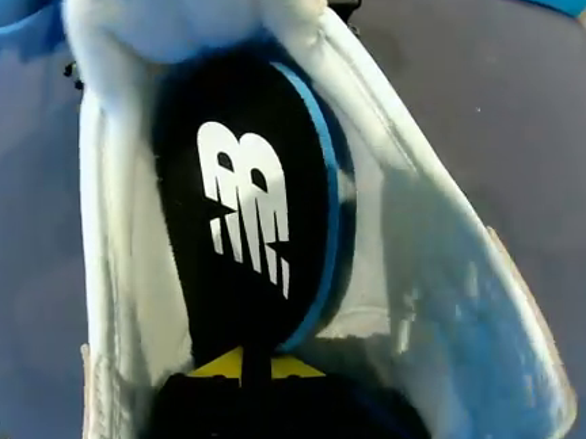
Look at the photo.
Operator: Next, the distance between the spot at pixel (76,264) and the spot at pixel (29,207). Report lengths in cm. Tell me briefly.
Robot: Best guess: 7.0 cm.
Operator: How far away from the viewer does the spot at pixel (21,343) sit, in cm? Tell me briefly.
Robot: Close to 12.5 cm.
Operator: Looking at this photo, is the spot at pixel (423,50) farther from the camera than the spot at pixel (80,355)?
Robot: Yes.
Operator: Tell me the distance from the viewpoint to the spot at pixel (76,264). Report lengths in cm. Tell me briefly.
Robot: The camera is 13.5 cm from the spot at pixel (76,264).
